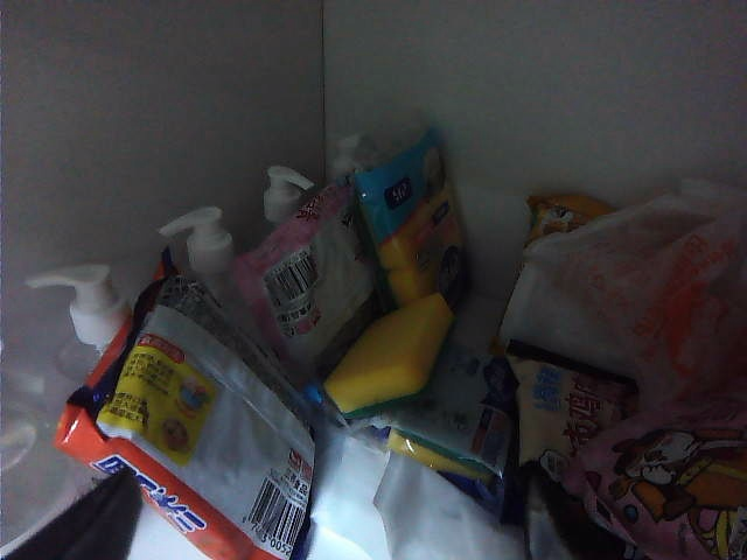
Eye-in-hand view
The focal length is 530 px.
* **range to the bottle @ 286,187 from gripper tips:** 34.6cm.
